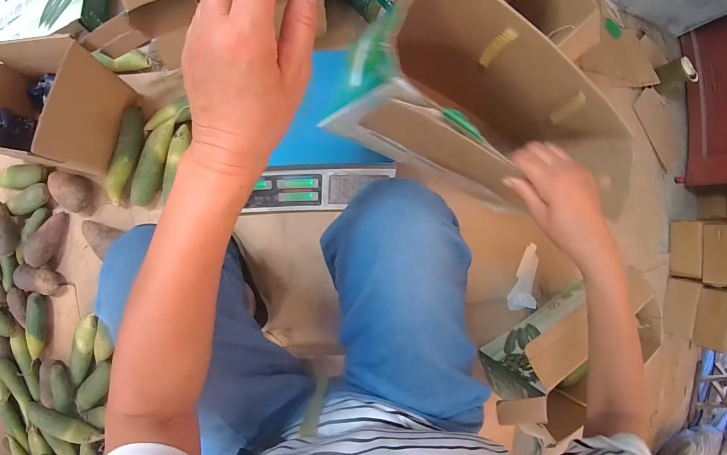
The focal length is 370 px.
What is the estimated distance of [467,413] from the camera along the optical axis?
407 mm

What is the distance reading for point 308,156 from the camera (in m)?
0.63

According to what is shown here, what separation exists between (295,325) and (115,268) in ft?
1.70

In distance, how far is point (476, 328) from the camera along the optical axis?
819 millimetres

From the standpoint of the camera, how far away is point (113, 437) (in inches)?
7.87

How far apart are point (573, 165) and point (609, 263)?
3.82 inches

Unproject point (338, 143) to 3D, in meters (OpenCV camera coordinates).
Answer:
(-0.040, -0.142, 0.609)

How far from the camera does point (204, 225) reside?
200mm

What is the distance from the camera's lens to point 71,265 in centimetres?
65.1

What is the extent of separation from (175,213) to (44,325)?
80.3 cm

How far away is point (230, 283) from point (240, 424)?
0.15 meters

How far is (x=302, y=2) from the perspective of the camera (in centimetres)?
17.3

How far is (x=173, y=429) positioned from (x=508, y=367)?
2.048ft

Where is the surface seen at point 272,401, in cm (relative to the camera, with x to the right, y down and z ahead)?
(-10.3, 20.0, 38.2)

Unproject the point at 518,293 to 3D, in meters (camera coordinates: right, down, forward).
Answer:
(0.372, 0.150, 0.812)

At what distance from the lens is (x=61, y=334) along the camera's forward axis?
63.7cm

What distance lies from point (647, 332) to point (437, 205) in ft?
2.23

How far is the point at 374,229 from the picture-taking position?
32.8 centimetres
